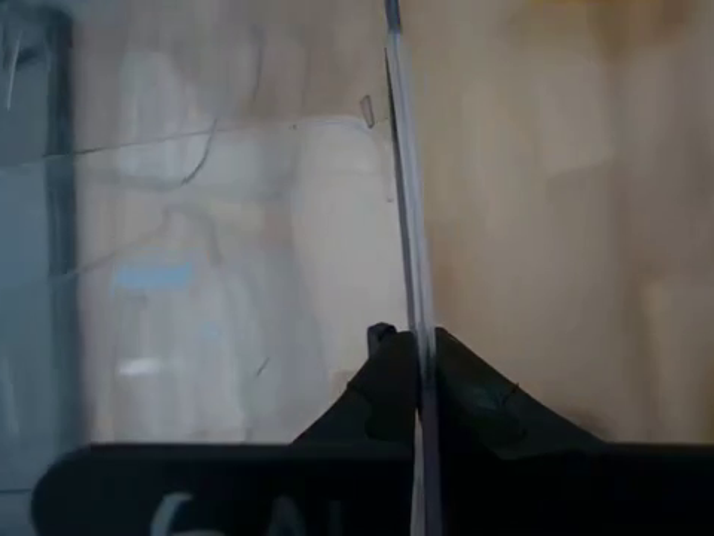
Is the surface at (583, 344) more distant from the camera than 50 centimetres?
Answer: no
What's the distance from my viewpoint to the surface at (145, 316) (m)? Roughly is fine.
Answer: Close to 0.46 metres.
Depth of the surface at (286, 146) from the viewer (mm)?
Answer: Estimated at 409 millimetres.
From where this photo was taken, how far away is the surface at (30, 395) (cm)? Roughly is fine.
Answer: Roughly 48 centimetres from the viewpoint.
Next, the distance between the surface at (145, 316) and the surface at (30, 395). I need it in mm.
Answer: About 143 millimetres, straight-line.
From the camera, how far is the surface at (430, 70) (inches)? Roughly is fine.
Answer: I'd estimate 14 inches.
